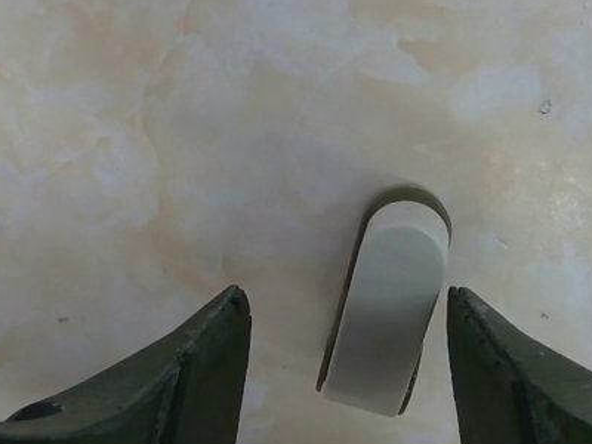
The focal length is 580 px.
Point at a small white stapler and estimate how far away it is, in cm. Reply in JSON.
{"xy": [384, 296], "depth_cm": 15.4}
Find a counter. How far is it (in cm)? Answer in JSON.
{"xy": [45, 52], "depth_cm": 17.9}
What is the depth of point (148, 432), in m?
0.076
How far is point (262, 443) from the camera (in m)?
0.200
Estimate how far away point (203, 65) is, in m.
0.175
